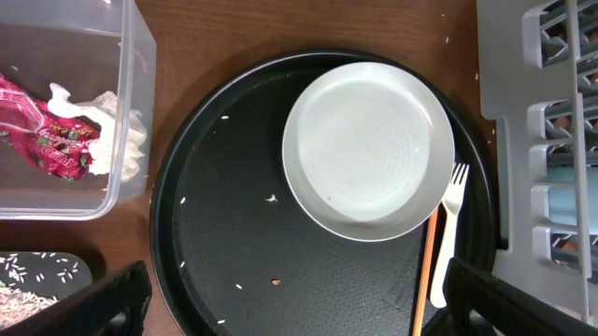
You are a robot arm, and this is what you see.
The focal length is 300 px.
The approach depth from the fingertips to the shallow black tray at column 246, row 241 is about 17.7 cm.
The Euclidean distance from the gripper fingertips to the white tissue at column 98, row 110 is 26.8 cm.
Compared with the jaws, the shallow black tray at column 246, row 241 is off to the left.
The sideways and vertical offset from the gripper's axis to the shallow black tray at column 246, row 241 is 5.5 cm to the left and 13.3 cm down.
